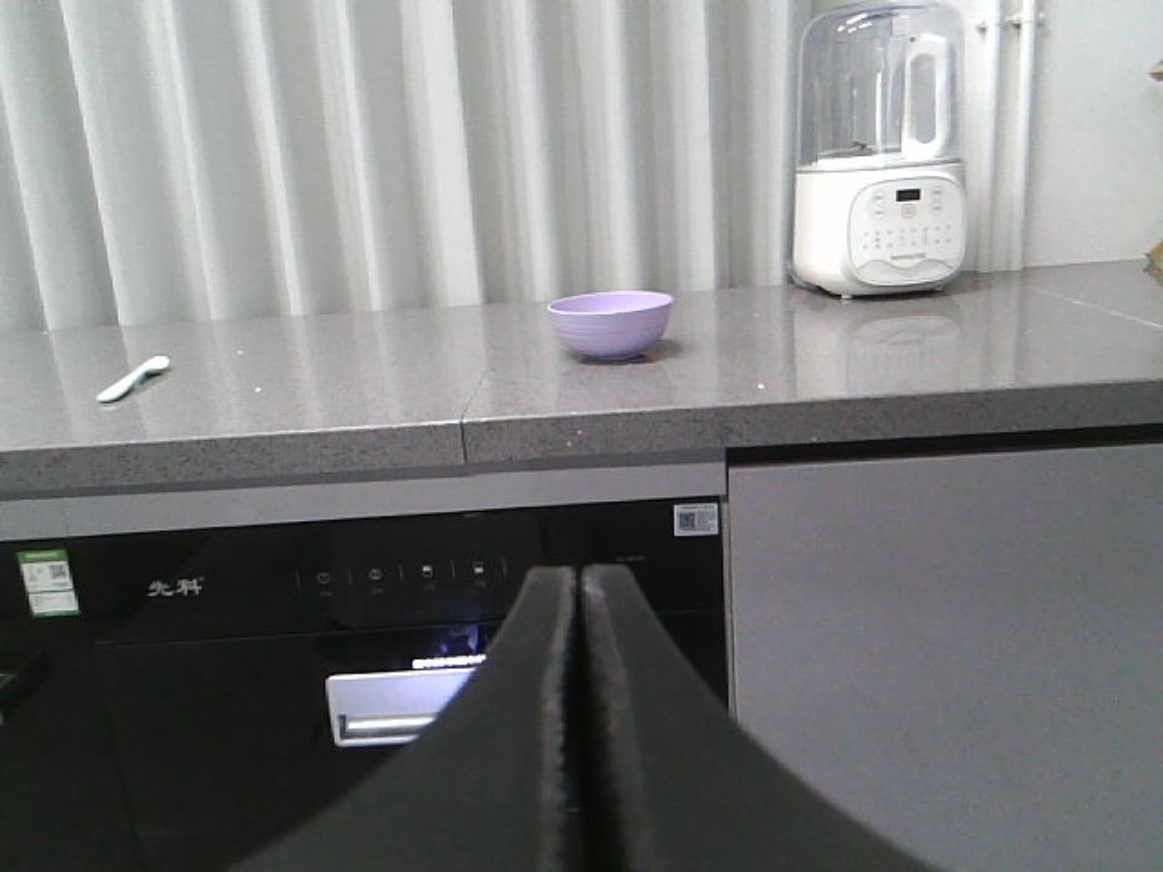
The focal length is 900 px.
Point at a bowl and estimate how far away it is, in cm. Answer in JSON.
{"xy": [611, 326], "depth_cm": 89.2}
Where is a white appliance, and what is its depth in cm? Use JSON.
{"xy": [882, 222], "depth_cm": 112.2}
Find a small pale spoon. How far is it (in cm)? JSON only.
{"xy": [159, 362], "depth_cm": 103.8}
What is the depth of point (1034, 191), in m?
1.304
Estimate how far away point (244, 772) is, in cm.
87.3
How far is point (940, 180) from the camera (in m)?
1.115
